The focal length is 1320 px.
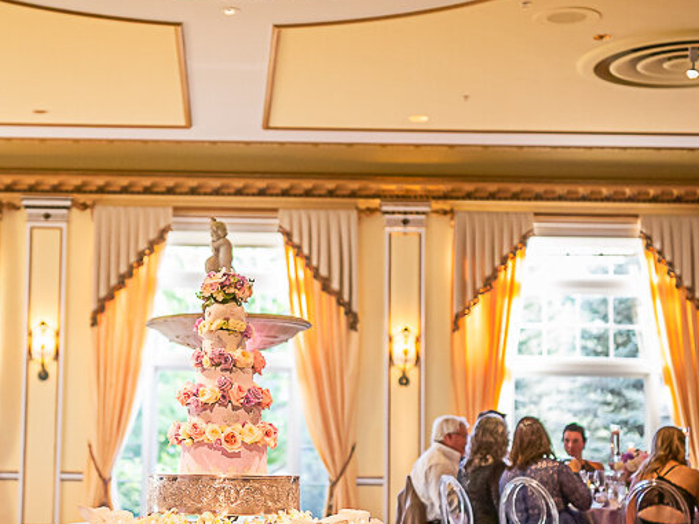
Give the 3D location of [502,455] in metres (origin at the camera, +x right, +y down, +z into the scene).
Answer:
(0.99, 1.26, 8.65)

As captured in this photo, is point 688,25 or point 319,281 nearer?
point 688,25

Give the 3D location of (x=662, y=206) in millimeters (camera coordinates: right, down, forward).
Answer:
(2891, -506, 12612)

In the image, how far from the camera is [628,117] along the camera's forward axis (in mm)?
10609

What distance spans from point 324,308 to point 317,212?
0.90 metres

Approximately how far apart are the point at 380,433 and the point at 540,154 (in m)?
2.89

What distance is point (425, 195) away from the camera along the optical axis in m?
12.4

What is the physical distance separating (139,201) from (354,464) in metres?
3.13

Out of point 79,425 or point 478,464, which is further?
point 79,425

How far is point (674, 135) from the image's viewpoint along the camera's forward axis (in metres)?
11.2

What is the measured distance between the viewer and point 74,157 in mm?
12031

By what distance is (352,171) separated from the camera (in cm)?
1233

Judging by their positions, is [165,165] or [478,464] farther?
[165,165]

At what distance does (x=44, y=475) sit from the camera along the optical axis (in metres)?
11.7

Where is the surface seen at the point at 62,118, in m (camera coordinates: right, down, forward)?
(-2.33, -1.17, 10.61)

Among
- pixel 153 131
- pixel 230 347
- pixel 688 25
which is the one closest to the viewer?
pixel 230 347

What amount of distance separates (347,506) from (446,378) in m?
1.49

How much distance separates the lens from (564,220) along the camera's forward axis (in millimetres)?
12573

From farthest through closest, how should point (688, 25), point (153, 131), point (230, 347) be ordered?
point (153, 131), point (688, 25), point (230, 347)

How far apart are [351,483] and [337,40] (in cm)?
484

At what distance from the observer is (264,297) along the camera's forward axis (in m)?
12.7

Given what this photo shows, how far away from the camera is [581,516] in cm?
817

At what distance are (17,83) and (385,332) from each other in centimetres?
434
